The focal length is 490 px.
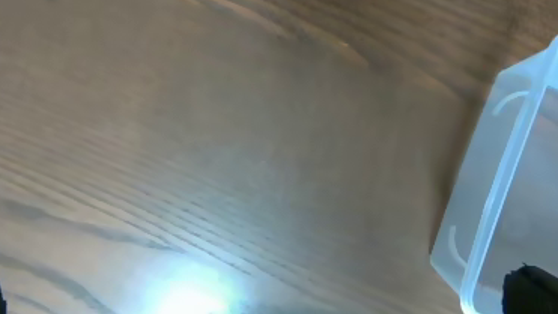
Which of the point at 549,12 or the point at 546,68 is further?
the point at 549,12

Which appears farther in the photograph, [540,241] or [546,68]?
[540,241]

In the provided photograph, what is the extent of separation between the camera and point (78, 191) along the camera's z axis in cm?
37.3

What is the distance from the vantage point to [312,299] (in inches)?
14.89

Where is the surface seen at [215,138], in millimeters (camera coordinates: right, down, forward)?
(-49, -14, 374)

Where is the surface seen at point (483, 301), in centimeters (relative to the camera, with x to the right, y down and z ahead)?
(15.4, 10.8, 37.9)

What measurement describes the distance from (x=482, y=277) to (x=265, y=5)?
0.870 ft

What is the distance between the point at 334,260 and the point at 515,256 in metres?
0.137

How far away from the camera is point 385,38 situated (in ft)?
1.225

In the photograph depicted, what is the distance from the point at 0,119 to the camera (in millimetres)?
371

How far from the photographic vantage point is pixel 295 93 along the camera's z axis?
37.3cm

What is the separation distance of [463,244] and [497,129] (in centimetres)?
8.5

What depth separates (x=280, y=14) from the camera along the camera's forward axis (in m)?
0.372

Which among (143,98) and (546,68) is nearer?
(546,68)

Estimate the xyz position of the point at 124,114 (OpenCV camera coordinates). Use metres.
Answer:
(-0.119, -0.033, 0.372)

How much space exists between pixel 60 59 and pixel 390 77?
0.837 ft

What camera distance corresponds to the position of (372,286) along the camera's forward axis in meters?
0.378

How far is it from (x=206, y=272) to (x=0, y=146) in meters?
0.186

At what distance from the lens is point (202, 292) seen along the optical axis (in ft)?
1.236

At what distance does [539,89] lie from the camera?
0.279 meters

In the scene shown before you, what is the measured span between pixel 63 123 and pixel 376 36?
25.0cm
